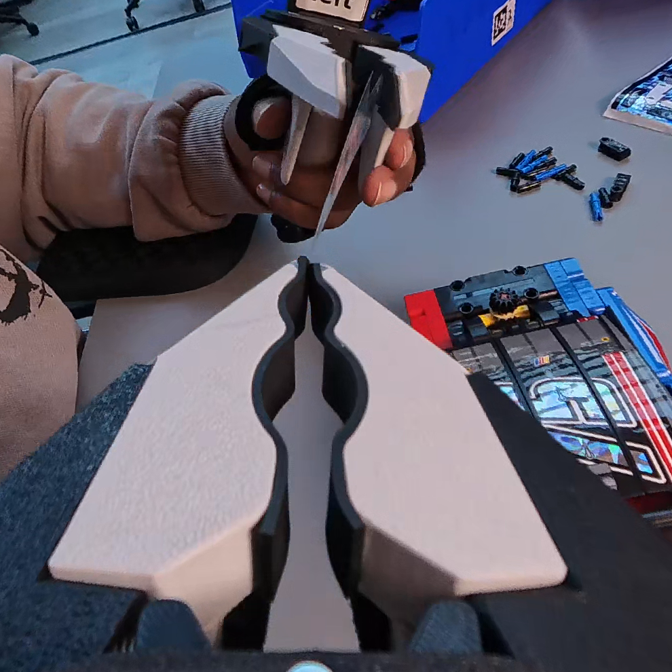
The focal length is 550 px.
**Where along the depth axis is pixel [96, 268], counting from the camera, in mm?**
411 mm

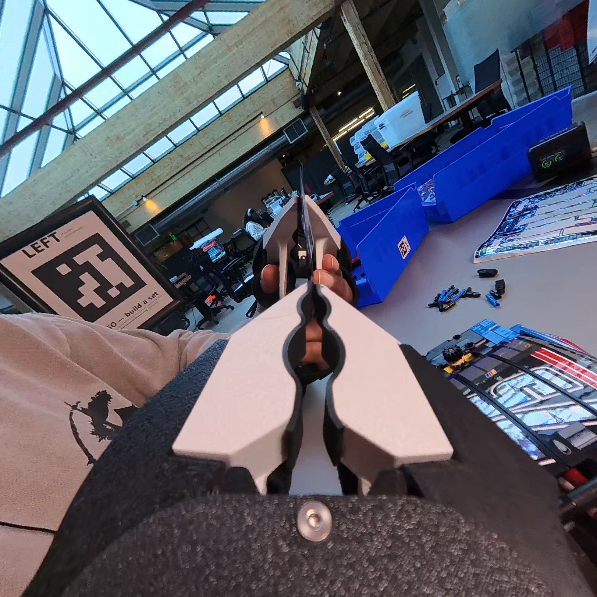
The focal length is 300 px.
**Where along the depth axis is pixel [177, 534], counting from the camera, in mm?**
47 mm

